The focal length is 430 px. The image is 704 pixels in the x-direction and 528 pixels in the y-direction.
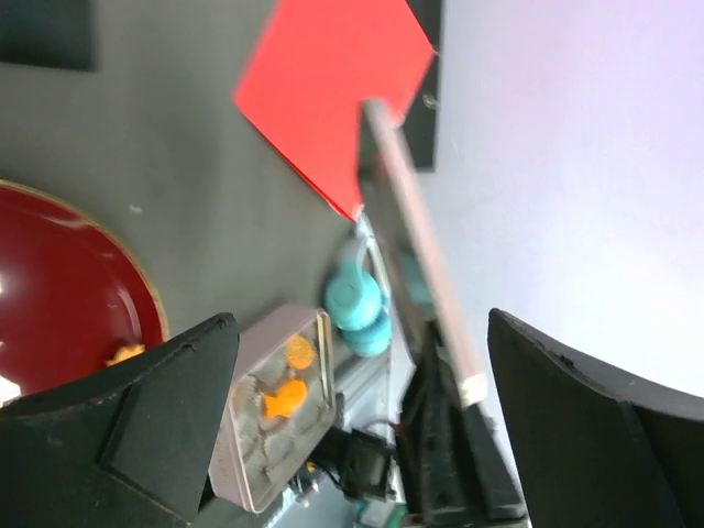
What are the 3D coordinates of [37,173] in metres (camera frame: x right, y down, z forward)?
(-0.214, -0.061, 0.284)

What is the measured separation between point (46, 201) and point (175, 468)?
0.244 metres

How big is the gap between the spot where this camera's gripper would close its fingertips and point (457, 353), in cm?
9.0

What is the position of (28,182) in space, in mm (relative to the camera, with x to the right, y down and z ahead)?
(-217, -54, 280)

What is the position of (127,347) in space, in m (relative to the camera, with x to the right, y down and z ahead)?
(-0.192, 0.068, 0.354)

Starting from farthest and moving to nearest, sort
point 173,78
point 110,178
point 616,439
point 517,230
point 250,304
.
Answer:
point 517,230 → point 250,304 → point 173,78 → point 110,178 → point 616,439

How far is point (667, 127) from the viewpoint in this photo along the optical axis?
624 millimetres

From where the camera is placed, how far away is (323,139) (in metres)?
0.546

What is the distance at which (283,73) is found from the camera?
1.571 ft

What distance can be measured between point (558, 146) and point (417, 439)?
1.939 feet

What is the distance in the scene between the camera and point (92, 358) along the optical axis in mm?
333

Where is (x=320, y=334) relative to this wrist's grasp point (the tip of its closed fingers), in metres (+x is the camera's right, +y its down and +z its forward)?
(-0.050, 0.074, 0.423)

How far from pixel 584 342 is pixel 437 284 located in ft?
2.142

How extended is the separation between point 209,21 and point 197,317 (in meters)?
0.279

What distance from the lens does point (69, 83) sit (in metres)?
0.293

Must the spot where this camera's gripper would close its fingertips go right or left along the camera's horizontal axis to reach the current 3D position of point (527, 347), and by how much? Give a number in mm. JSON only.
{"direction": "right", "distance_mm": 43}

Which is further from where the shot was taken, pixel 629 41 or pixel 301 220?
pixel 629 41

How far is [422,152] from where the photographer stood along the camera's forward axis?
753 millimetres

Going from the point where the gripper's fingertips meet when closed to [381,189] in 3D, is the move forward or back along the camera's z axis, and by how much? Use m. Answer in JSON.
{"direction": "forward", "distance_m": 0.111}

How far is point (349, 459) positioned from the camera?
1.930ft

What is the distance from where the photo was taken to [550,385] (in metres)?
0.098

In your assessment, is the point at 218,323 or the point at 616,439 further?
the point at 218,323

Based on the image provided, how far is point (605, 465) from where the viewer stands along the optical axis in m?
0.076

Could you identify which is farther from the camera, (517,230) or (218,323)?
(517,230)

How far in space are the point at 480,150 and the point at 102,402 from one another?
0.766 meters

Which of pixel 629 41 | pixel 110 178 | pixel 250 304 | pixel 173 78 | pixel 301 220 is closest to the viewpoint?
pixel 110 178

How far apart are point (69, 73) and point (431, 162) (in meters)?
0.600
